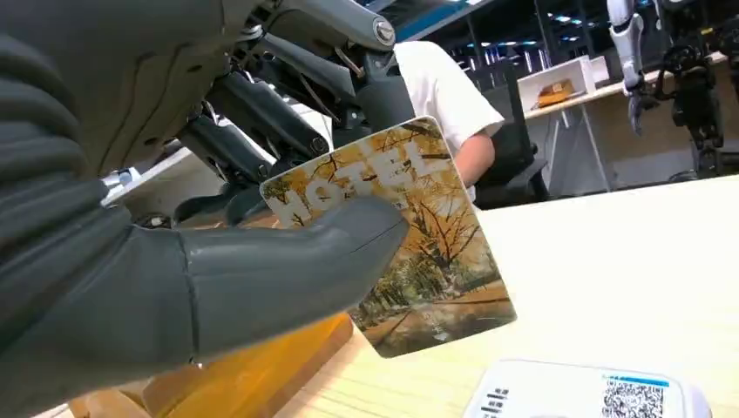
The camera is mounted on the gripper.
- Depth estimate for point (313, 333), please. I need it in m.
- about 0.303 m
